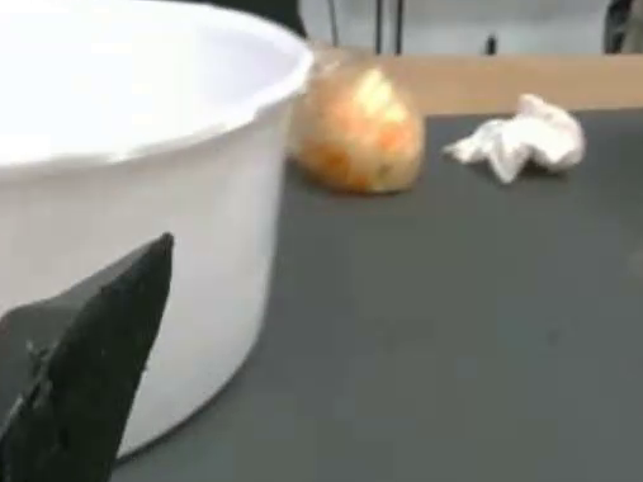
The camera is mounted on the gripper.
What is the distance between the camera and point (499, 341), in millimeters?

around 280 millimeters

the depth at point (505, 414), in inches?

around 9.4 inches

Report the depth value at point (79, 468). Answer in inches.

around 3.6 inches

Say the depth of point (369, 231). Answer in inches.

around 14.6 inches

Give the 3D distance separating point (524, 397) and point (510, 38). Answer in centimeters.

around 308.7 centimeters

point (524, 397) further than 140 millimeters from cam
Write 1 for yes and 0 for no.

1

